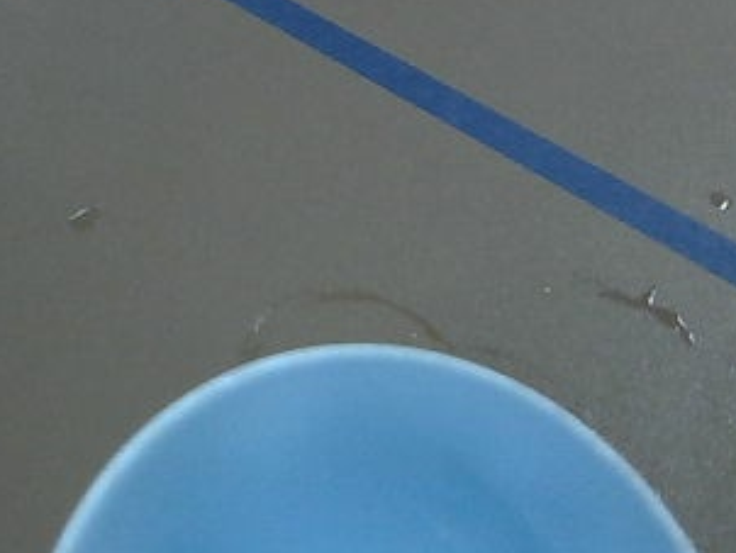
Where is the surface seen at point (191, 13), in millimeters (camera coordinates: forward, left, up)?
(280, 45, 67)

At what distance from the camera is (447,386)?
0.172 metres

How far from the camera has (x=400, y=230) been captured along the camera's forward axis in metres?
0.245

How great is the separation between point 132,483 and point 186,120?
0.137 meters

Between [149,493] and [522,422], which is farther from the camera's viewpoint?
[522,422]

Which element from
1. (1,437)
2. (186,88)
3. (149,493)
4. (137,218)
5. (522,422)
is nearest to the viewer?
(149,493)

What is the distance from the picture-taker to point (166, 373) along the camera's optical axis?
22.4 centimetres

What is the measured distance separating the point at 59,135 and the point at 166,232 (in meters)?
0.039

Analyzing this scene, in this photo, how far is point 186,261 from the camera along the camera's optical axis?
0.238 m

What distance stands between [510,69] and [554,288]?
0.205 feet

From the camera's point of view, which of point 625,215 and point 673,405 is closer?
point 673,405

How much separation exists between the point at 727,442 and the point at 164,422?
0.402 ft

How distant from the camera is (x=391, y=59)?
27.3 cm

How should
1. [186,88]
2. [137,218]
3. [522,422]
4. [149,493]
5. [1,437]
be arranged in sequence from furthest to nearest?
1. [186,88]
2. [137,218]
3. [1,437]
4. [522,422]
5. [149,493]

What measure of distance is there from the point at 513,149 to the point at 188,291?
8.1 cm

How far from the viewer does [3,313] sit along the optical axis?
0.229m

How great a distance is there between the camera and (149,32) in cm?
27.5

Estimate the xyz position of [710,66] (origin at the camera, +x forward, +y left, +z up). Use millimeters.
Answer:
(275, -82, 51)

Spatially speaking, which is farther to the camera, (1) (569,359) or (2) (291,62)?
(2) (291,62)

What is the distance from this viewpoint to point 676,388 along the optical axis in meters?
0.228

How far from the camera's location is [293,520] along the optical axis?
0.174m

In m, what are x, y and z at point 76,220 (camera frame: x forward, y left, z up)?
(0.243, 0.064, 0.012)

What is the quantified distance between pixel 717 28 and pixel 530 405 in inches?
5.89
